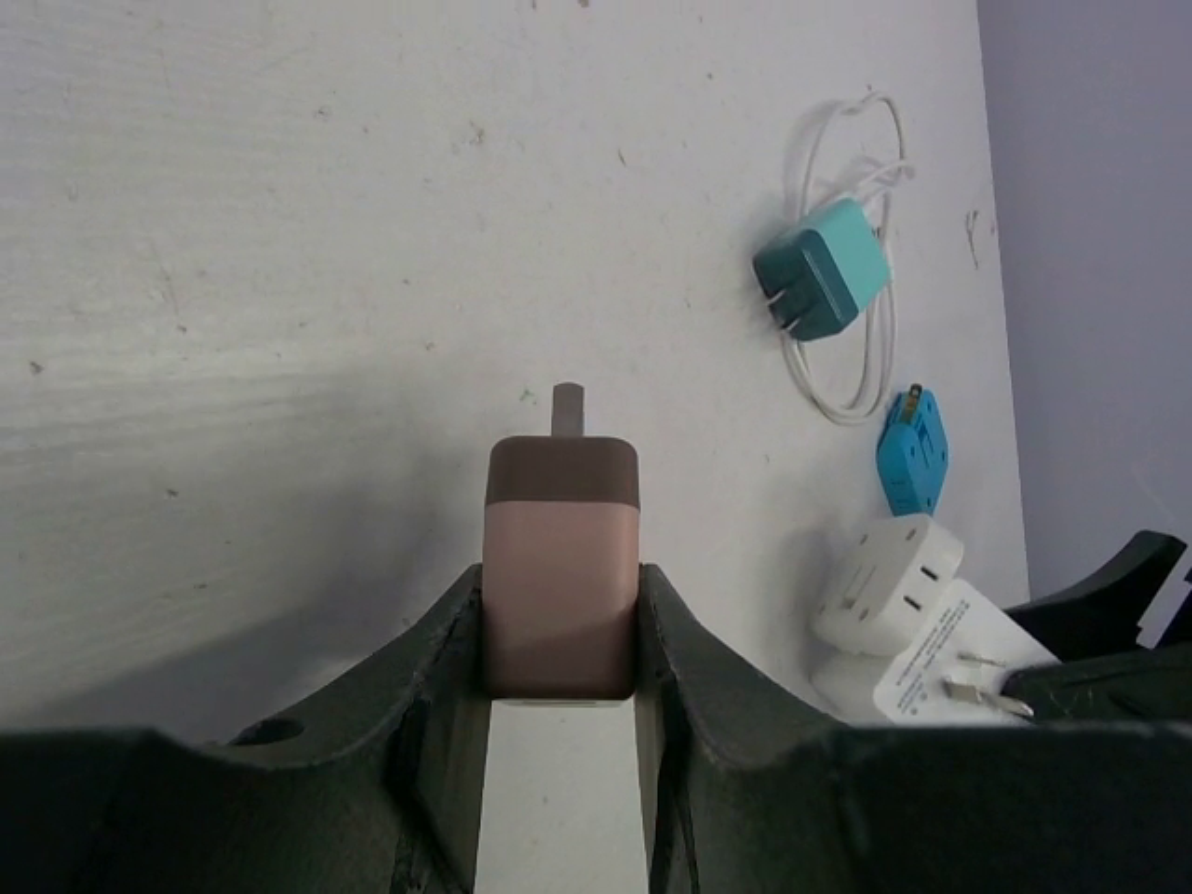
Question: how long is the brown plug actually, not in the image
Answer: 0.060 m.

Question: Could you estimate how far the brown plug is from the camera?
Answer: 0.122 m.

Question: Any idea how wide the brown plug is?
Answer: 0.026 m.

